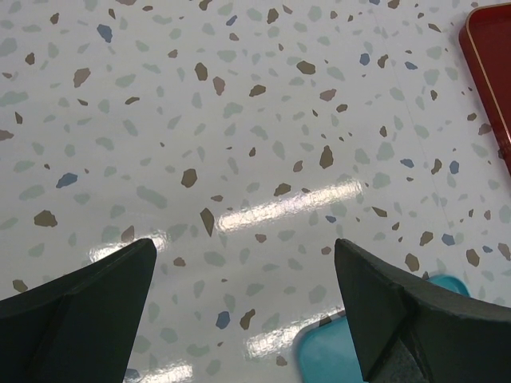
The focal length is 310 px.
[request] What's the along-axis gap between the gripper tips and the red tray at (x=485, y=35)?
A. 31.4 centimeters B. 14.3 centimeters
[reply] A. 31.4 centimeters
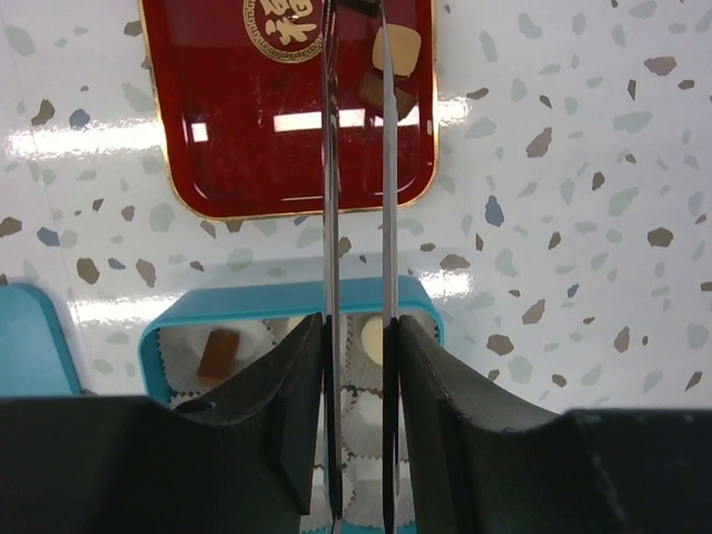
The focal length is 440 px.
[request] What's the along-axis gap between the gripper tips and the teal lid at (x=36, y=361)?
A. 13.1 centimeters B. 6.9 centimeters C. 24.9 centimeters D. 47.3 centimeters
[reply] B. 6.9 centimeters
